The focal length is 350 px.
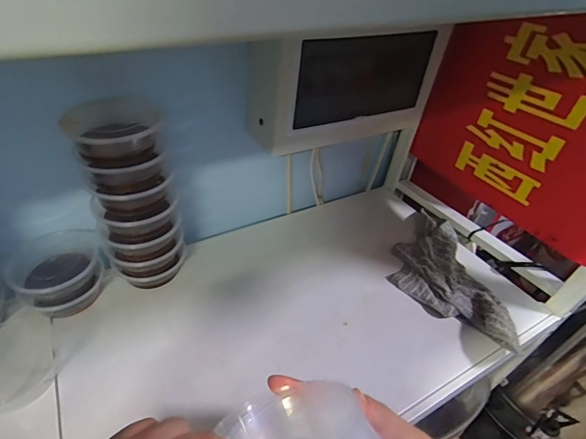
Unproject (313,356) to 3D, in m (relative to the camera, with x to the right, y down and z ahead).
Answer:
(0.026, 0.192, 0.489)

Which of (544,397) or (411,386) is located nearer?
(411,386)

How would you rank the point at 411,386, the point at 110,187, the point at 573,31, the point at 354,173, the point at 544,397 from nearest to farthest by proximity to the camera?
the point at 110,187
the point at 411,386
the point at 573,31
the point at 354,173
the point at 544,397

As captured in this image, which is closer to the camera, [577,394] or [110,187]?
[110,187]

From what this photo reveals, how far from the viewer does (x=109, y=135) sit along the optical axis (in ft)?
1.258

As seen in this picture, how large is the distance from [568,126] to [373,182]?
14.81 inches

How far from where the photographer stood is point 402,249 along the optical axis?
645 millimetres

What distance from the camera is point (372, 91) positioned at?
554 mm

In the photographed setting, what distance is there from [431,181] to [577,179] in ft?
0.942

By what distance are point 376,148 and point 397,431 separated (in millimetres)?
576

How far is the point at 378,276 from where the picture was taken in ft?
2.008

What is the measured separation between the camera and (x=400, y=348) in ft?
1.666

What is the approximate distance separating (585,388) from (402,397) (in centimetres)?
62.7

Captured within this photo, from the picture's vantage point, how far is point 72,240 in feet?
1.601

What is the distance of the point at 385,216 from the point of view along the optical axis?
76.3 cm

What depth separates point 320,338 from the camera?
20.11 inches

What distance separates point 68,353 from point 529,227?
71.4cm

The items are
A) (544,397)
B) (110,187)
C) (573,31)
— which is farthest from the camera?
(544,397)

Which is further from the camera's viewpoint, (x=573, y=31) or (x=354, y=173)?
(x=354, y=173)

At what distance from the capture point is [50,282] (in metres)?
0.437

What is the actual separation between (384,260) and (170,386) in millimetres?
419

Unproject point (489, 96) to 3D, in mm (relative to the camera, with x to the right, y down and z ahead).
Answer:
(316, -201, 599)

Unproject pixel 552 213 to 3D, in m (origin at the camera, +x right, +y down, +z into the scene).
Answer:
(0.387, -0.009, 0.563)
